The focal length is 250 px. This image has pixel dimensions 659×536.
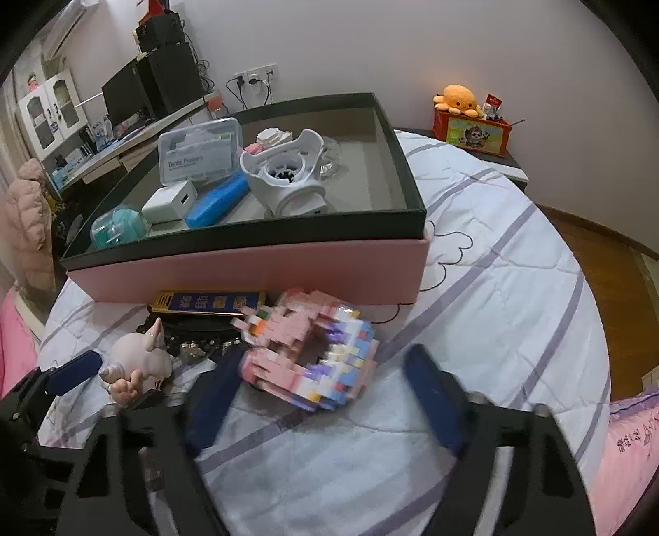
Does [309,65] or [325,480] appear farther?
[309,65]

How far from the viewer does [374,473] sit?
0.270ft

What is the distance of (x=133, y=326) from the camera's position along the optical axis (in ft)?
0.478

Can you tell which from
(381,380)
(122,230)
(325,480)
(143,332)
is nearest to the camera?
(325,480)

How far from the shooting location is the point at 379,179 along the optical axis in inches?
7.71

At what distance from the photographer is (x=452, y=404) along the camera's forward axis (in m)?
0.067

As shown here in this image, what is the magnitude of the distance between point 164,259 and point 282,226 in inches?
2.80

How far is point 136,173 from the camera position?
0.717 ft

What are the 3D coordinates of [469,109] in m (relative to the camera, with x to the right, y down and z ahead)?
(0.566, -0.681, 0.700)

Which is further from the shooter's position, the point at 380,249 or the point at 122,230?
the point at 122,230

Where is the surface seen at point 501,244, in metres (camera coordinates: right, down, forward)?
(0.121, -0.027, 0.142)

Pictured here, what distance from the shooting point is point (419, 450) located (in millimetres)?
85

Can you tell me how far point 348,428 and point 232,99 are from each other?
1491mm

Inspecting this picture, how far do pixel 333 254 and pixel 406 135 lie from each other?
0.246 meters

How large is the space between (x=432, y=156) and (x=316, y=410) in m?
0.244

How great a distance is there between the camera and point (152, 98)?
0.739m

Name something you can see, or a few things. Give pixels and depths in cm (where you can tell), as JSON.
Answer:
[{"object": "white charger cube", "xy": [171, 202], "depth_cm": 19.3}, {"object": "blue oblong case", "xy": [218, 202], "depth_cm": 18.7}, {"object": "large shallow black-rimmed box", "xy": [247, 267], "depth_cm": 11.5}, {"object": "clear plastic case", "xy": [198, 153]}]

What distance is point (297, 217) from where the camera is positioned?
0.094 metres
